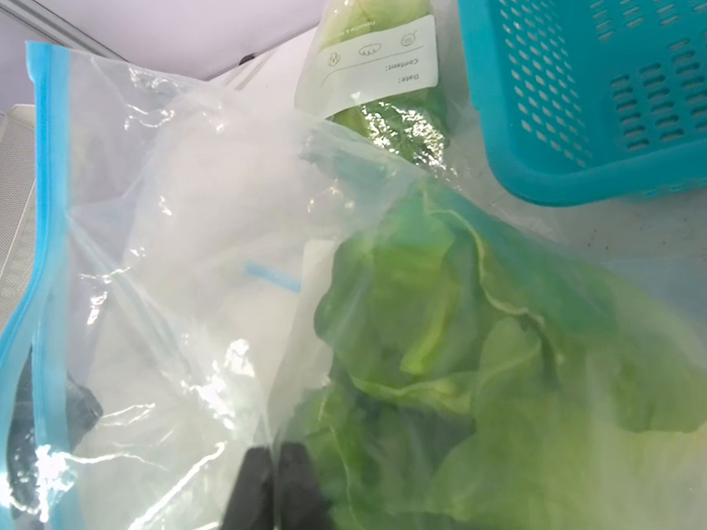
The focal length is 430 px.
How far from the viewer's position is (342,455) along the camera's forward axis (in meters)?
0.200

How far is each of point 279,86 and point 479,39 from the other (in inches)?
13.74

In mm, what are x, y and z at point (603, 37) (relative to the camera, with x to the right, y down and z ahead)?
(166, -146, 317)

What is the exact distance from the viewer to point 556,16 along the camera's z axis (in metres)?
0.320

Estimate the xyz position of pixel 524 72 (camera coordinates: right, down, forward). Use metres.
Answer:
(0.094, -0.102, 0.256)

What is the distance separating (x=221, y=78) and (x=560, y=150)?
55.1 centimetres

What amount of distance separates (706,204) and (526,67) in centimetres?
11.7

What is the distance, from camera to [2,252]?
0.530 metres

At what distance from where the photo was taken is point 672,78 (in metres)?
0.288

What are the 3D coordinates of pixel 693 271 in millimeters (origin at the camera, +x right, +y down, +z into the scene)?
(175, 1, 266)

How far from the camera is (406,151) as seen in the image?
32.1cm

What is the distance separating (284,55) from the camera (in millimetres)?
548

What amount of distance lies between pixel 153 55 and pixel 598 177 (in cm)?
71.5

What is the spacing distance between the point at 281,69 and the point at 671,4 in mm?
392

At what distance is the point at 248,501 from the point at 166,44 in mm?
736

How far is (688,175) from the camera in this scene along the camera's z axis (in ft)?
0.604

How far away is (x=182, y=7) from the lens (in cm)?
55.4

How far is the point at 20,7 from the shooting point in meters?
0.557
